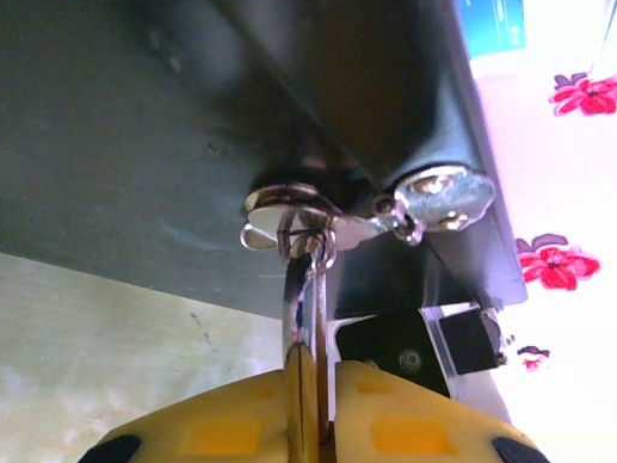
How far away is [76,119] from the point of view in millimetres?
54

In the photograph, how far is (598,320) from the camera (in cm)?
65.4

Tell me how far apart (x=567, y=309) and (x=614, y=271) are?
82mm

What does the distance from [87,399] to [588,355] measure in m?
0.701

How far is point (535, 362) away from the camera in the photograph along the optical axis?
2.223ft

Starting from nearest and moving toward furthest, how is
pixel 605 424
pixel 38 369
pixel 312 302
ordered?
pixel 312 302
pixel 38 369
pixel 605 424

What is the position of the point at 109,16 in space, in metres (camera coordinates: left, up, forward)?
(0.017, 0.019, 0.040)

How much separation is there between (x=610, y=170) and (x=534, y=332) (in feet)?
0.872

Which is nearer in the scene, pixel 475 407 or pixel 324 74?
pixel 324 74

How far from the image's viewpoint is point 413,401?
7.5 centimetres

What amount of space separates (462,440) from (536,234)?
2.383 ft

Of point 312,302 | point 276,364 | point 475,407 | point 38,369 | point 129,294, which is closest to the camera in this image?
point 312,302

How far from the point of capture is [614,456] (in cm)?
61.8

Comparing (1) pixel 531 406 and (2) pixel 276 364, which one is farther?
(1) pixel 531 406

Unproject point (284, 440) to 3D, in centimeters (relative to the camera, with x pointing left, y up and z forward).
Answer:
(0.3, -2.8, 6.4)

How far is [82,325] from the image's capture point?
0.410ft

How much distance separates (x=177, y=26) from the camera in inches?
1.62

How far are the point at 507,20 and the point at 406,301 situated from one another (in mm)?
252

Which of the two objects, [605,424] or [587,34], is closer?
[587,34]

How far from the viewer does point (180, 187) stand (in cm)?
7.2

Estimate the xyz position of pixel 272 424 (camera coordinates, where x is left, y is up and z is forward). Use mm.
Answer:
(5, -28, 69)

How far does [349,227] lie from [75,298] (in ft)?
0.280

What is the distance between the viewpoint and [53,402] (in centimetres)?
11.6
